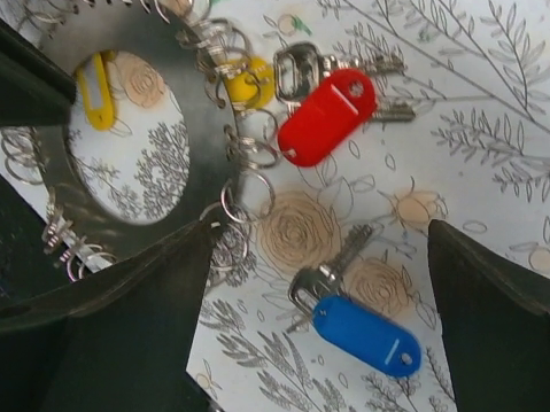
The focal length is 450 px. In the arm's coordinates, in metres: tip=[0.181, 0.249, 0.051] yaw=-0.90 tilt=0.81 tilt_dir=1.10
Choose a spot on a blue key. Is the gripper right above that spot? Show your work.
Blue key: pixel (353, 328)
Where the gripper would land: (357, 207)
Error right in the picture ~ 0.000 m
Error up in the picture ~ -0.051 m
Picture right, in the arm's axes = (cos(yaw), sin(yaw)) = (cos(-0.90), sin(-0.90)) = (0.622, -0.783)
Picture up, in the arm's axes = (-sin(yaw), cos(yaw)) = (0.783, 0.622)
Move = error right * picture right + error up * picture up = 0.000 * (0.622, -0.783) + (-0.051) * (0.783, 0.622) = (-0.040, -0.032) m
Target = tip + move = (0.181, 0.249) + (-0.040, -0.032) = (0.141, 0.217) m
Length of the move = sqrt((-0.040)**2 + (-0.032)**2) = 0.051 m
Lined up (within 0.02 m)? 0.051 >= 0.02, so no
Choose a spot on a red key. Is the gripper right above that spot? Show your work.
Red key: pixel (340, 105)
Where the gripper would land: (357, 207)
Error right in the picture ~ -0.005 m
Error up in the picture ~ 0.041 m
Picture right, in the arm's axes = (cos(yaw), sin(yaw)) = (cos(-0.90), sin(-0.90)) = (0.622, -0.783)
Picture up, in the arm's axes = (-sin(yaw), cos(yaw)) = (0.783, 0.622)
Move = error right * picture right + error up * picture up = -0.005 * (0.622, -0.783) + 0.041 * (0.783, 0.622) = (0.029, 0.029) m
Target = tip + move = (0.181, 0.249) + (0.029, 0.029) = (0.210, 0.278) m
Length of the move = sqrt(0.029**2 + 0.029**2) = 0.041 m
Lined up (within 0.02 m)? 0.041 >= 0.02, so no
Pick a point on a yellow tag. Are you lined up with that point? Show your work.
Yellow tag: pixel (93, 74)
Where the gripper would land: (357, 207)
Error right in the picture ~ -0.138 m
Error up in the picture ~ 0.056 m
Picture right, in the arm's axes = (cos(yaw), sin(yaw)) = (cos(-0.90), sin(-0.90)) = (0.622, -0.783)
Picture up, in the arm's axes = (-sin(yaw), cos(yaw)) = (0.783, 0.622)
Move = error right * picture right + error up * picture up = -0.138 * (0.622, -0.783) + 0.056 * (0.783, 0.622) = (-0.042, 0.143) m
Target = tip + move = (0.181, 0.249) + (-0.042, 0.143) = (0.139, 0.392) m
Length of the move = sqrt((-0.042)**2 + 0.143**2) = 0.149 m
Lined up (within 0.02 m)? 0.149 >= 0.02, so no
